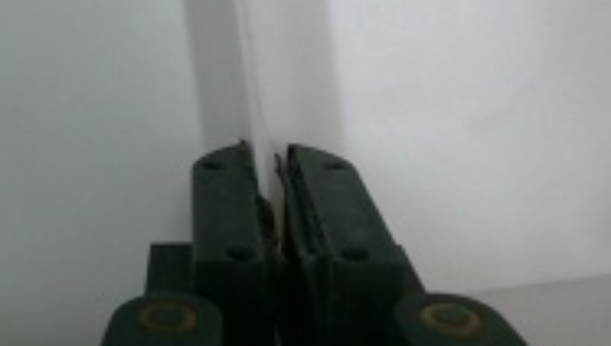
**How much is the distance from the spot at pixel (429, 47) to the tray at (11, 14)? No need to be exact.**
About 9 cm.

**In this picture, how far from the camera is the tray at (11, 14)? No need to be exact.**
Maybe 15 cm.

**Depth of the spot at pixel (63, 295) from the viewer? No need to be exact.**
About 16 cm.

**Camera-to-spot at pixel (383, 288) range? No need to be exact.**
It's 8 cm away.

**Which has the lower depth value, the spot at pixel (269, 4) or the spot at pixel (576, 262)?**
It looks like the spot at pixel (269, 4) is nearer.

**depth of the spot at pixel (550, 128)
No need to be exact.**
Close to 16 cm.

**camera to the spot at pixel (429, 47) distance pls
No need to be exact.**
16 cm.

